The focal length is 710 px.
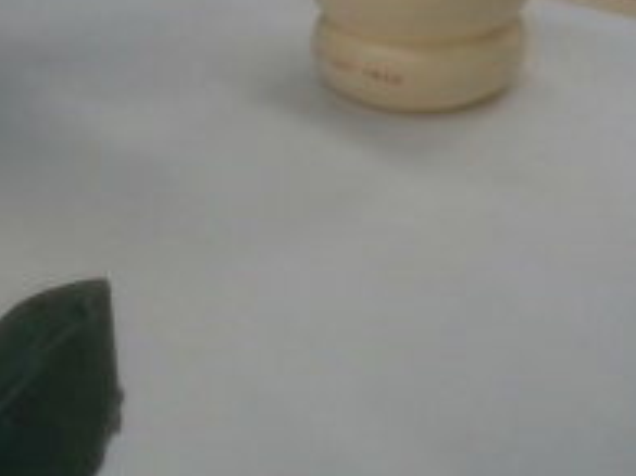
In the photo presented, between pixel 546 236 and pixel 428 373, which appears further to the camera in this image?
pixel 546 236

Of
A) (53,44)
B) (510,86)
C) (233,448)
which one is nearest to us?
(233,448)

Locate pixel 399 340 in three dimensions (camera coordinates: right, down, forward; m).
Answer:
(0.025, 0.032, 0.218)

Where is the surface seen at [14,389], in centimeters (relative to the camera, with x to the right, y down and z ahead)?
(-2.9, 1.5, 6.8)

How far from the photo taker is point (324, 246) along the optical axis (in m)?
0.26

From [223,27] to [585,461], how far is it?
33.7cm

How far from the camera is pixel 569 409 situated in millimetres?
194

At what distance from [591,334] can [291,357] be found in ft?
0.30

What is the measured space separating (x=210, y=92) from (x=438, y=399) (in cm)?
22.1

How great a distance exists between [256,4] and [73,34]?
0.378ft

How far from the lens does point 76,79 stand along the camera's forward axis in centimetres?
38.0

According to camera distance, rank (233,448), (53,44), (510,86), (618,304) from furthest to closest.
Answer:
(53,44) → (510,86) → (618,304) → (233,448)

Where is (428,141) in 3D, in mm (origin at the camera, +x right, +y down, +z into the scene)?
(49, -42, 315)

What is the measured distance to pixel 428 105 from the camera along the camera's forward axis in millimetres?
326

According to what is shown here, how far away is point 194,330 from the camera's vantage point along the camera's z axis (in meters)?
0.22

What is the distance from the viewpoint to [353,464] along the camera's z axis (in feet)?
0.60

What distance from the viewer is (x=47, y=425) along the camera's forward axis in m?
0.07

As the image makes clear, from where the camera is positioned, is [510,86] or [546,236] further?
[510,86]

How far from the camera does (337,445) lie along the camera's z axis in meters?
0.19

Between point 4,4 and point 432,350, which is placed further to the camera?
point 4,4

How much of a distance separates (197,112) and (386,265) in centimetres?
14.6

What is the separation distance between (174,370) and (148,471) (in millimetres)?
36

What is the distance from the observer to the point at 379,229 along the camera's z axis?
0.26 meters
